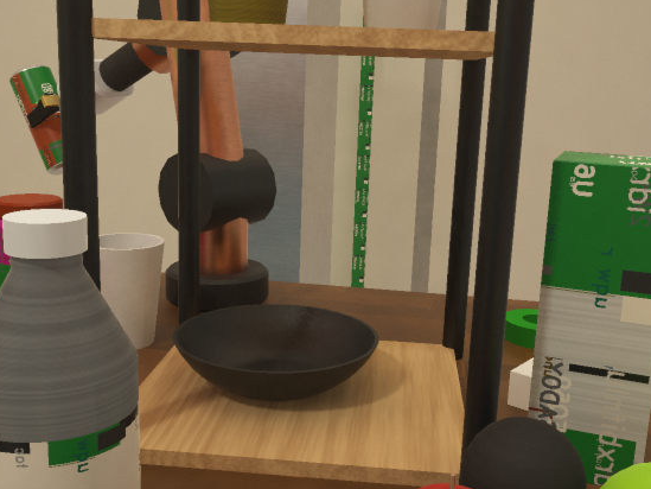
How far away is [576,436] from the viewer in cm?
48.1

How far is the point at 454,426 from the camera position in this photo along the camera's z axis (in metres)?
0.533

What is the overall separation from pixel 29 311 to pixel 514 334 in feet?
1.769

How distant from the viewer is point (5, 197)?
2.152ft

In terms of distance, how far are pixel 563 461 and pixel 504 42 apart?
220 mm

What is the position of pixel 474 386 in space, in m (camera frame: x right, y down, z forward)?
(0.087, 0.083, 0.449)

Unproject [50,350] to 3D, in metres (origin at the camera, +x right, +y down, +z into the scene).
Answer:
(-0.099, 0.038, 0.279)

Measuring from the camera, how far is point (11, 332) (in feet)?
0.918

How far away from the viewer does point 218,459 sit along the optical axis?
0.485 m

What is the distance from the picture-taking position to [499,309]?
43.7cm

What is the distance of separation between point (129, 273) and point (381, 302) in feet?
0.992

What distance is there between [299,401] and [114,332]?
284mm

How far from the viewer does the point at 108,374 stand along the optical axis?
28.9 centimetres

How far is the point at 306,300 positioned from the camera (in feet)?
2.787

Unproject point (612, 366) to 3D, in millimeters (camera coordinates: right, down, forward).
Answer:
(173, 73, 464)

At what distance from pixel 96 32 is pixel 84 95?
1.41 inches

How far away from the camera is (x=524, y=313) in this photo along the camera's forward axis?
0.766m
